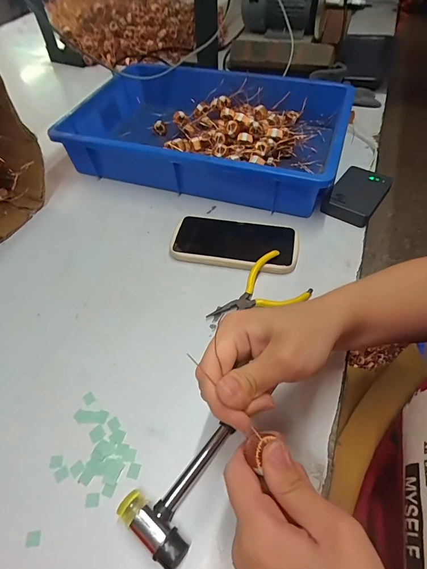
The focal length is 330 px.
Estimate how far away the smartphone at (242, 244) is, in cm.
44.6
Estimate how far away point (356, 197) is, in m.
0.469
